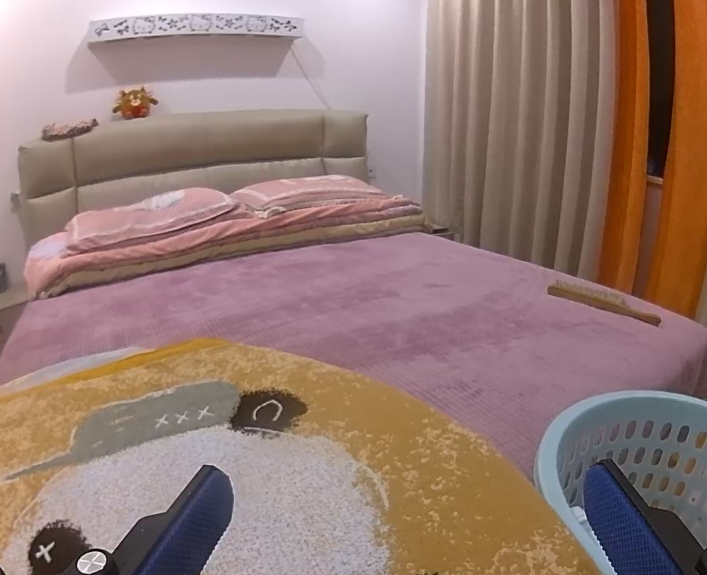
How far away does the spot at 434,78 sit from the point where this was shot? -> 2527 mm
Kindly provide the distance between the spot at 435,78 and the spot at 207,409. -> 2681 mm
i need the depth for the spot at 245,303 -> 1099 mm
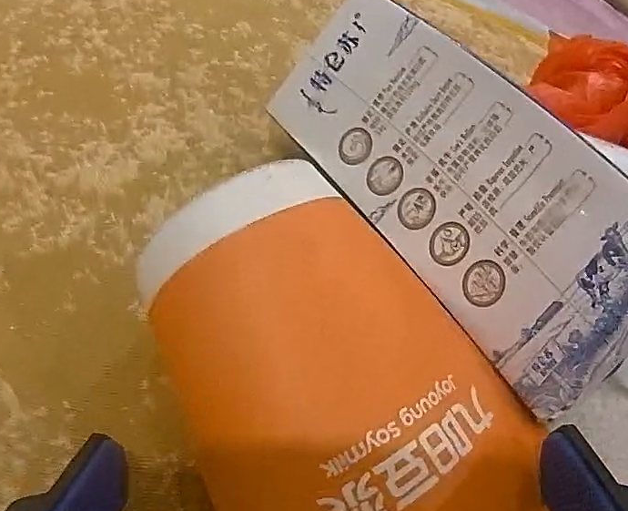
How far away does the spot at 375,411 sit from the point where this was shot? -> 96 mm
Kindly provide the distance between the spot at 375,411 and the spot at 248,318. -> 29 mm
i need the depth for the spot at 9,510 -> 78 mm
